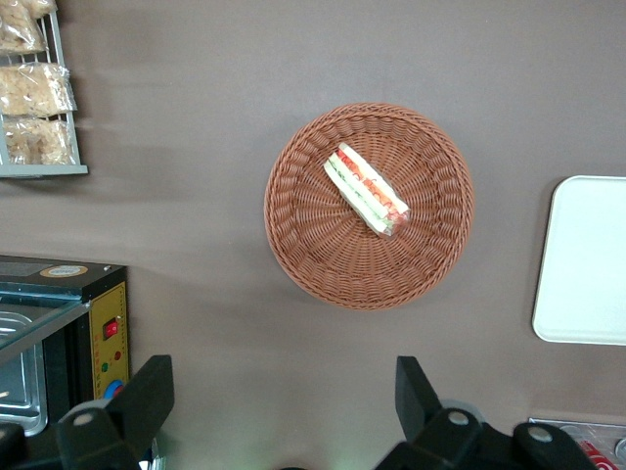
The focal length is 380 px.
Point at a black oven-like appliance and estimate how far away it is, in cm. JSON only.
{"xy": [59, 333], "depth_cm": 49.5}
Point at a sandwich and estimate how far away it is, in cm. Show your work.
Location: (365, 189)
Edges: (349, 203), (381, 176)
Size in pixels = sqrt((381 - 349)^2 + (203 - 176)^2) = 42 px
Physical size ≈ 5.3 cm
Depth = focal length * physical size / size in pixels = 380 * 5.3 / 42 = 48.0 cm
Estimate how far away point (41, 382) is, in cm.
52.7
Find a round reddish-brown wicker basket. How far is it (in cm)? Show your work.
Location: (303, 235)
Edges: (264, 206), (473, 206)
Size in pixels = 473 - 264 = 209 px
Physical size ≈ 29.1 cm
Depth = focal length * physical size / size in pixels = 380 * 29.1 / 209 = 52.9 cm
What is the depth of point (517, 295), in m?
0.602
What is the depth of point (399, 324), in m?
0.621
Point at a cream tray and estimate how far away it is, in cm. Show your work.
Location: (588, 259)
Edges: (579, 175), (579, 343)
Size in pixels = 343 - 175 = 168 px
Physical size ≈ 26.9 cm
Depth = focal length * physical size / size in pixels = 380 * 26.9 / 168 = 60.8 cm
